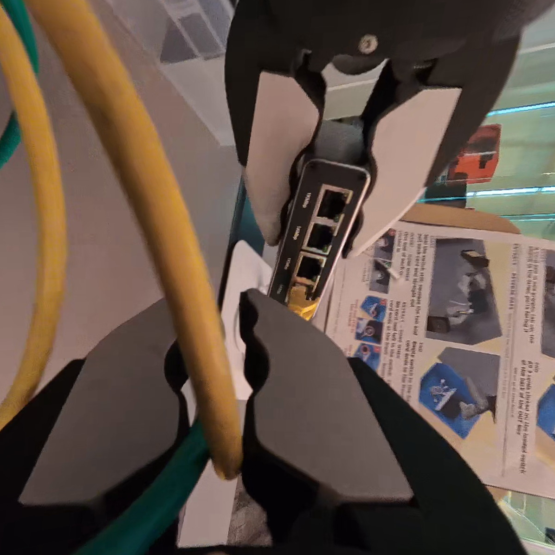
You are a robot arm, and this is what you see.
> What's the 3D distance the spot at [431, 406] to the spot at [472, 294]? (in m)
0.138
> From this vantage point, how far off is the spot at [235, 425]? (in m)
0.066
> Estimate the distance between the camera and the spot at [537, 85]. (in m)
3.224
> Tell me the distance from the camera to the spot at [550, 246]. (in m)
0.492
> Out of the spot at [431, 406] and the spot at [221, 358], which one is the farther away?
spot at [431, 406]
